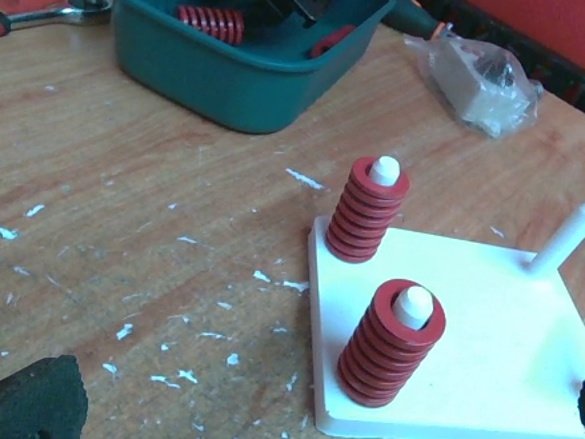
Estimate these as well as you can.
If we only count the gripper's forward direction, how far is the white base plate at (500, 378) from the fingertips? Round it. Spell it out.
=> Twelve centimetres
Say whether the arm needs to shift left or right to align with the white base plate at (500, 378).
=> Right
